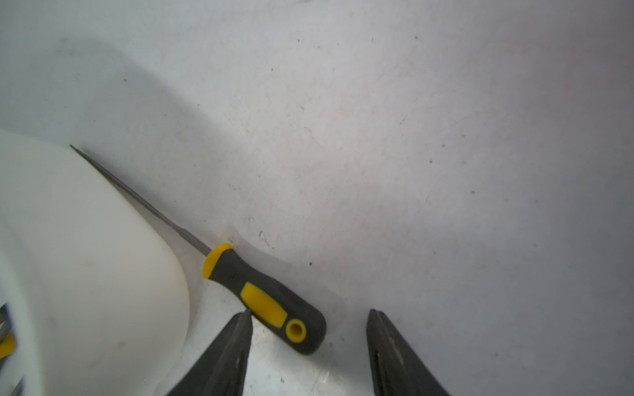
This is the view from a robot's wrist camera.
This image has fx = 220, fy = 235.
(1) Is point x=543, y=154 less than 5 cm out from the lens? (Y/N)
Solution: N
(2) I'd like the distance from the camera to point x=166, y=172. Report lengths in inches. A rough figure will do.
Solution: 5 in
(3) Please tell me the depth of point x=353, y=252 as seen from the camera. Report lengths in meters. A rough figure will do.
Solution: 0.10 m
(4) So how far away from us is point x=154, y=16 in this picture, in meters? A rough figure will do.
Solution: 0.13 m
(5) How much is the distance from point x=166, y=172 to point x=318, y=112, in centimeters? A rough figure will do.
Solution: 9 cm
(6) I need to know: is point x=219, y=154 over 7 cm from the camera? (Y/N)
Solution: Y
